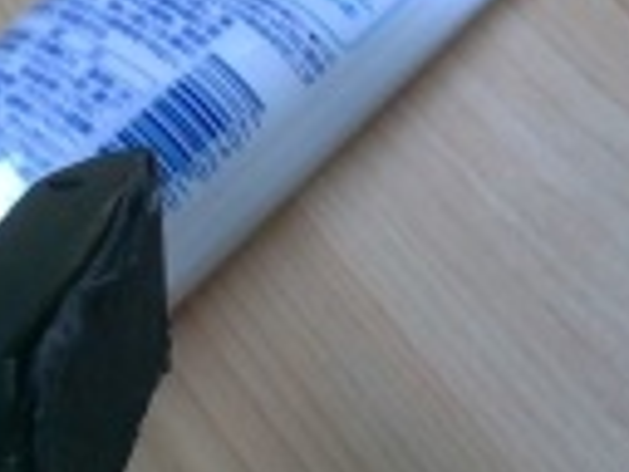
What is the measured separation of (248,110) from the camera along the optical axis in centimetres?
15.2

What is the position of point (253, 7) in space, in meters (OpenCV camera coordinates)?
(-0.009, -0.034, 0.159)

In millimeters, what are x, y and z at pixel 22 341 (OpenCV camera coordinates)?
(-18, 6, 69)

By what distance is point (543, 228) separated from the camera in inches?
6.65

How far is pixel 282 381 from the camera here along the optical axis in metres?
0.160

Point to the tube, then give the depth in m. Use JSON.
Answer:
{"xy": [100, 125], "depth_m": 0.143}

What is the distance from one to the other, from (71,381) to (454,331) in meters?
0.096

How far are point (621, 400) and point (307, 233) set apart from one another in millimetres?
54

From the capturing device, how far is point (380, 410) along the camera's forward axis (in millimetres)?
158

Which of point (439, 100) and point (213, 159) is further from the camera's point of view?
point (439, 100)

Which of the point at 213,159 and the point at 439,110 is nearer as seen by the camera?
the point at 213,159

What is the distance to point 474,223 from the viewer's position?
169 millimetres

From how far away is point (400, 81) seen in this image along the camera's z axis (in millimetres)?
171

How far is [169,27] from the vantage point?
15.4cm

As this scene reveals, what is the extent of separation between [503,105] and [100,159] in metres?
0.097

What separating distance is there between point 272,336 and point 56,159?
1.70 inches

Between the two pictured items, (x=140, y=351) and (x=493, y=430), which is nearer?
(x=140, y=351)

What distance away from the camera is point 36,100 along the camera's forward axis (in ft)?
0.474
